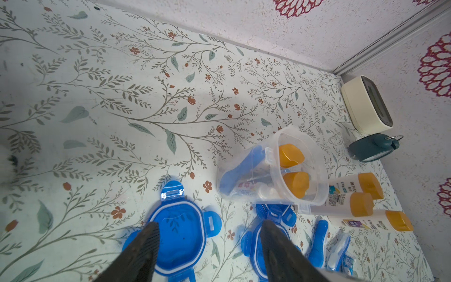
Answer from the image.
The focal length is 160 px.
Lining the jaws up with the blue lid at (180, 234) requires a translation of 47 mm to the left and 118 mm down.
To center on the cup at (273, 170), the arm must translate right.
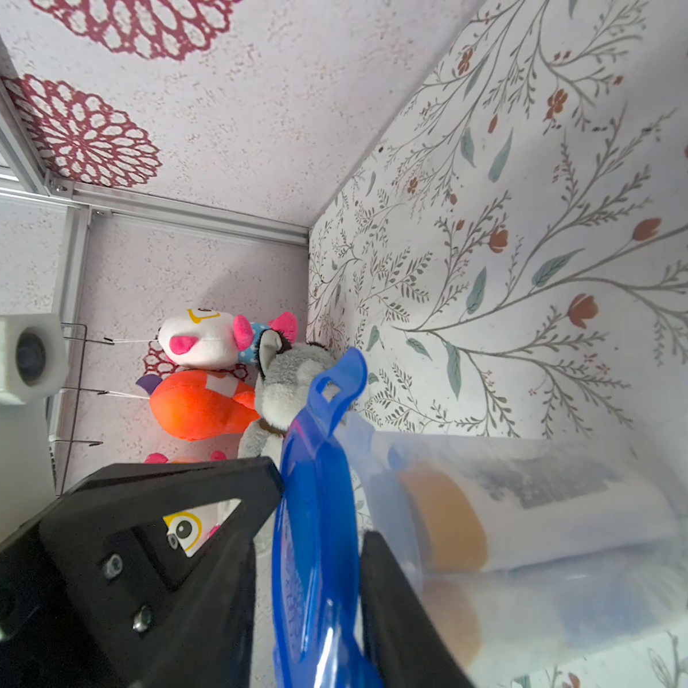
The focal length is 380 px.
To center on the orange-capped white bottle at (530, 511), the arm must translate right.
